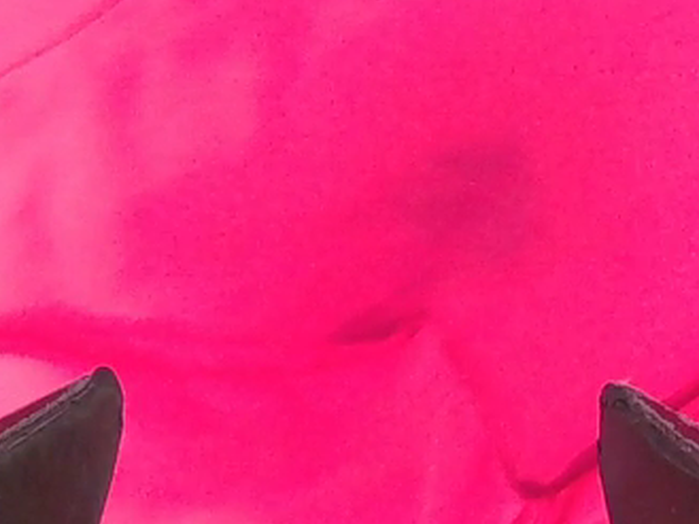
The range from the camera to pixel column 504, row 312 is 238 mm.
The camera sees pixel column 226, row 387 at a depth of 227 mm.
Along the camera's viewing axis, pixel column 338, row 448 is 233 mm out.
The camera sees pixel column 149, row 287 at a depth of 223 mm.
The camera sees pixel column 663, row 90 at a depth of 239 mm.
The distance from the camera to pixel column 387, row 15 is 225 mm.
